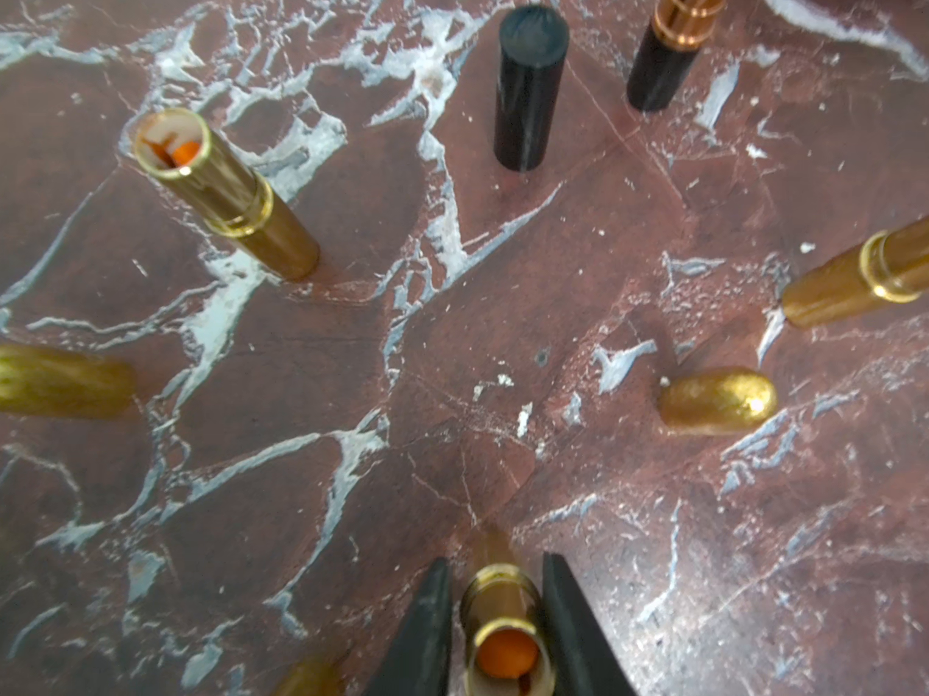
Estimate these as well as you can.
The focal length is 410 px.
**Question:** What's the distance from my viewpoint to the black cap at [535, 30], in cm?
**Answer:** I'd estimate 12 cm.

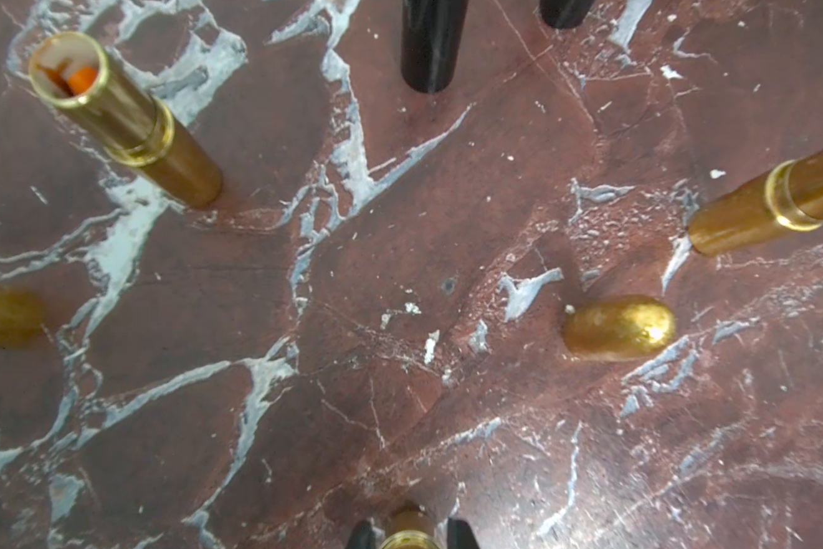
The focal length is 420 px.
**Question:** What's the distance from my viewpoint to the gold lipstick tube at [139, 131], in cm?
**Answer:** I'd estimate 11 cm.

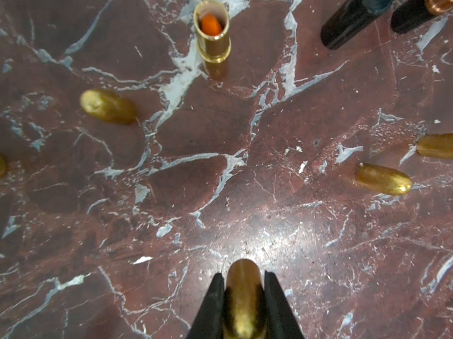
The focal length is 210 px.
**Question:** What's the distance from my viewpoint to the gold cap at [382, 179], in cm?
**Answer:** I'd estimate 15 cm.

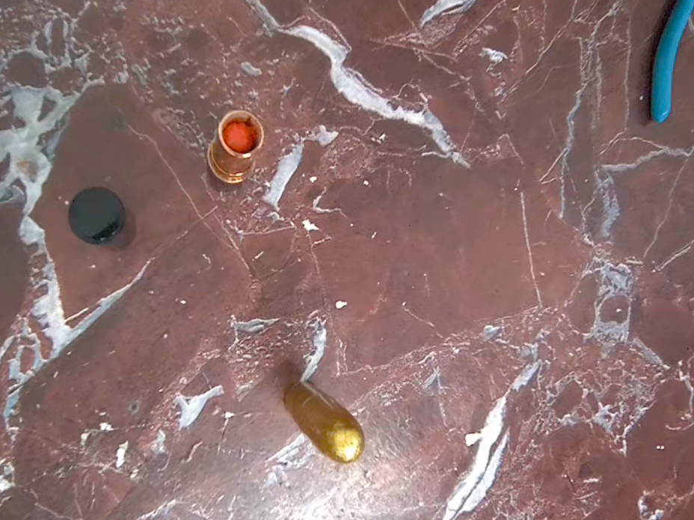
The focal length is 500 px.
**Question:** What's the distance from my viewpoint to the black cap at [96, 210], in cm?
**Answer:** I'd estimate 19 cm.

